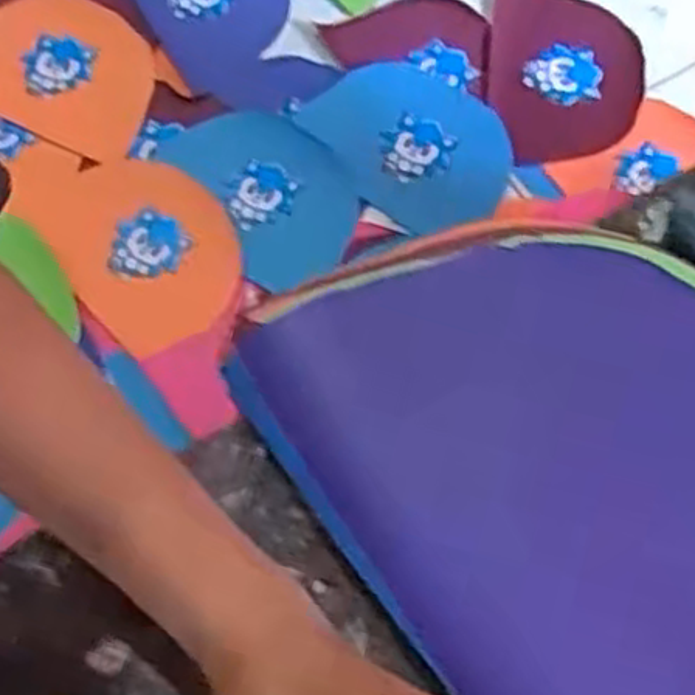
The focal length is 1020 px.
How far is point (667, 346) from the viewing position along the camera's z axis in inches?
18.61

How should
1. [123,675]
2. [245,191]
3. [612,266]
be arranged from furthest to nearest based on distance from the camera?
[245,191], [612,266], [123,675]

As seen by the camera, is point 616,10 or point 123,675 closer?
point 123,675

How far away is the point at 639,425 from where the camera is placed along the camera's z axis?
48.2 centimetres

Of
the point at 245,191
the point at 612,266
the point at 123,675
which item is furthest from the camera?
the point at 245,191

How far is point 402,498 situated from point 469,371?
2.88 inches

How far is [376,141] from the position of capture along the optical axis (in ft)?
4.36

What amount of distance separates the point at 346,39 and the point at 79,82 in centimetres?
35.0

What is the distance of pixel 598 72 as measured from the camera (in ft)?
4.53

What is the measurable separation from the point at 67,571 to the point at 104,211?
0.92 metres

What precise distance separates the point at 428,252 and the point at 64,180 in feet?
3.07

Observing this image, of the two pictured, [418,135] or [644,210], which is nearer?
[644,210]

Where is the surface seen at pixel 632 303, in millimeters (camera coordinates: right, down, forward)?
(134, -20, 476)

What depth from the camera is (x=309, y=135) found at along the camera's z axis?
132.6cm

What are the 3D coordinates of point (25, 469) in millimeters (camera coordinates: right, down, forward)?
(-124, 48, 401)

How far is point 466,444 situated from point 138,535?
0.627ft

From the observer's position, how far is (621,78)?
4.542 feet

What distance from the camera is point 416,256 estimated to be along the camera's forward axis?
486 mm

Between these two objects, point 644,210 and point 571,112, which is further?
point 571,112

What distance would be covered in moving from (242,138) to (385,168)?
0.18 metres

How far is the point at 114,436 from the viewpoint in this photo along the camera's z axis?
409 mm

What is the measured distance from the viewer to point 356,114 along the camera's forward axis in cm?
134.4

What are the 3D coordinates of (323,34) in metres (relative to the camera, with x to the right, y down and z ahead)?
(-0.029, -0.407, 1.411)
